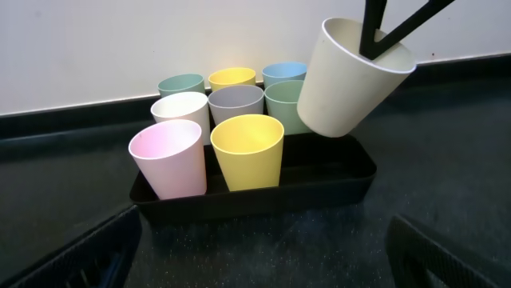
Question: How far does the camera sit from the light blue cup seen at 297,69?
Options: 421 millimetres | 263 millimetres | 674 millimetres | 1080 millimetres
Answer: 421 millimetres

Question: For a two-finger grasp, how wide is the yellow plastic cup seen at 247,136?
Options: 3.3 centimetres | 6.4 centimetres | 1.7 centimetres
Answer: 6.4 centimetres

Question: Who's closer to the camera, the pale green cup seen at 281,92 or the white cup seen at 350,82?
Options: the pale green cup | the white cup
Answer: the white cup

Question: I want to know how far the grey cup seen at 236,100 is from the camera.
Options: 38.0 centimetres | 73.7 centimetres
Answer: 38.0 centimetres

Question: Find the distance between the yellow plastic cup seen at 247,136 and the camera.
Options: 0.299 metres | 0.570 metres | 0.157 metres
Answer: 0.299 metres

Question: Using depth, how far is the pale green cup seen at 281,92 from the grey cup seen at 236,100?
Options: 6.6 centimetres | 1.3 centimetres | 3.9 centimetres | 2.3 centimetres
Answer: 6.6 centimetres

